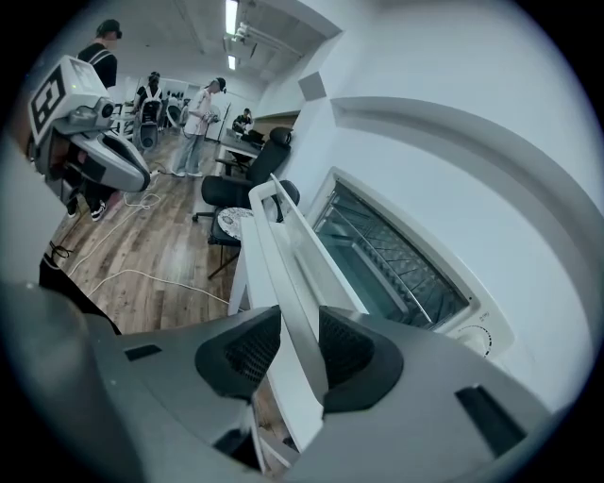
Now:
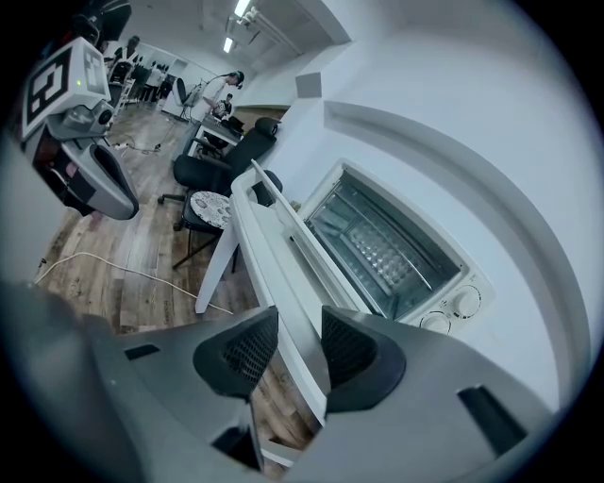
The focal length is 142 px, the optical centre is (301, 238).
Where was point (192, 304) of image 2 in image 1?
[225, 309]
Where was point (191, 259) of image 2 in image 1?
[224, 270]
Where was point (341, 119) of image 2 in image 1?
[351, 114]
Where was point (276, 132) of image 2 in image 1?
[291, 140]
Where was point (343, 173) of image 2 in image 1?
[336, 183]
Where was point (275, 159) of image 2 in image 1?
[291, 168]
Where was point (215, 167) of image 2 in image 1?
[237, 185]
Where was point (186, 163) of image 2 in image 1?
[212, 183]
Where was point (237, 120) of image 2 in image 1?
[256, 132]
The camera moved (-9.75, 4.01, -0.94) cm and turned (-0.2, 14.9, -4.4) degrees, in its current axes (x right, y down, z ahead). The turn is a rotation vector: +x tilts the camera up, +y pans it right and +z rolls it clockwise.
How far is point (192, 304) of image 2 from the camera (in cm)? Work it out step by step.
Match in image 1: (225, 309)
Lens distortion: too large to triangulate
Estimated depth ≈ 70.0 cm
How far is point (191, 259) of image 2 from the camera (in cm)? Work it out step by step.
Match in image 1: (224, 270)
Lens distortion: too large to triangulate
Estimated depth ≈ 89.8 cm
